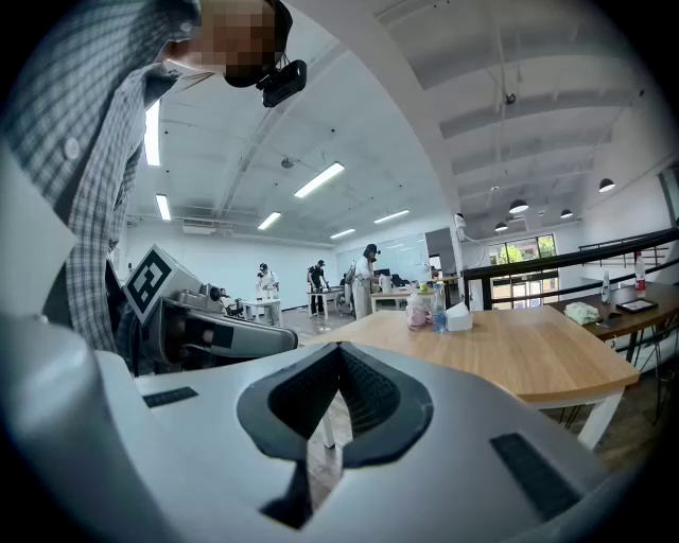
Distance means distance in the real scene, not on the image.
As the crow flies, the spot at pixel column 234, row 158 to the spot at pixel column 414, row 272 is 5.84m.
The spot at pixel column 292, row 195 has a depth from the camera of 4.44m.
The scene depth at the spot at pixel column 242, row 156 is 2.30m.
A string stretched from the spot at pixel column 242, row 156 to the spot at pixel column 325, row 222 would measure 4.62m.
Depth-wise, of the spot at pixel column 358, row 154 and the spot at pixel column 234, row 158, the nearer is the spot at pixel column 234, row 158.
The distance separating the spot at pixel column 327, row 256 and the spot at pixel column 292, row 195 is roughly 3.38m.
In camera coordinates, the spot at pixel column 325, row 222 has a depth of 6.78m.
